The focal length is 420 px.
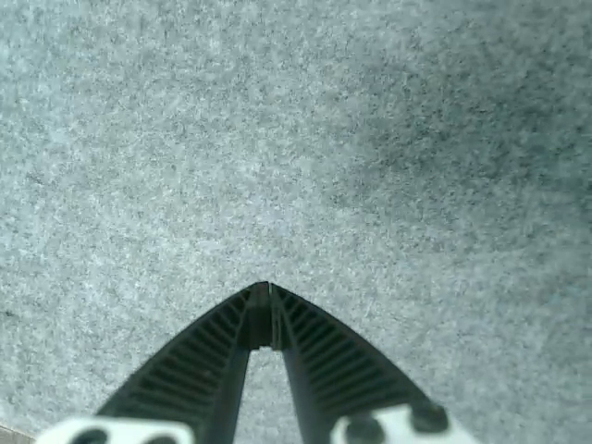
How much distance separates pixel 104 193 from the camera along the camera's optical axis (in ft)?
0.69

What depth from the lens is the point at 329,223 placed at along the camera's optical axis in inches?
7.95

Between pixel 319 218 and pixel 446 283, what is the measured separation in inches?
2.71

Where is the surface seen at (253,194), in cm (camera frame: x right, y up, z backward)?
(-2.0, 1.4, -20.3)

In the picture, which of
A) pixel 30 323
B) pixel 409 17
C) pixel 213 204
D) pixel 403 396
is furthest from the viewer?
pixel 30 323

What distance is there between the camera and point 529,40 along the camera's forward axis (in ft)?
0.57

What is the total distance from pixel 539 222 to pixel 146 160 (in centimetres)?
18.7

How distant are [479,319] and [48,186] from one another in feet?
0.74

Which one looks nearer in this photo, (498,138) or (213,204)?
(498,138)

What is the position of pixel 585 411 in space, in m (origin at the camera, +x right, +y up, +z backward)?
(0.147, -0.095, -0.210)

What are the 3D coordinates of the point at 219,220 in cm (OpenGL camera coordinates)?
(-3.7, 0.1, -20.8)

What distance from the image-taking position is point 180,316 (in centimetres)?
22.3

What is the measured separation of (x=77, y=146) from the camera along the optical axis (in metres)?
0.21

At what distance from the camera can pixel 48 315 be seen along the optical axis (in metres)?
0.23

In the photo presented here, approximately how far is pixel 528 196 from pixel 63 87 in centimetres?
22.3

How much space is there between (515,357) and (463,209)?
0.08 m

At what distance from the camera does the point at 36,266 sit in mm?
226

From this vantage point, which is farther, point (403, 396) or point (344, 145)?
point (344, 145)

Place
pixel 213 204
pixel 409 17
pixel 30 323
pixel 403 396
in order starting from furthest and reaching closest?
1. pixel 30 323
2. pixel 213 204
3. pixel 409 17
4. pixel 403 396

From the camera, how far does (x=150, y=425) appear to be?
2.94 inches

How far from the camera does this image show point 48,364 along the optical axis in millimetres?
240

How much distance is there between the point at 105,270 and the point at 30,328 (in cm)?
6.1

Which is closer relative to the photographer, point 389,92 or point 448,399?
point 389,92
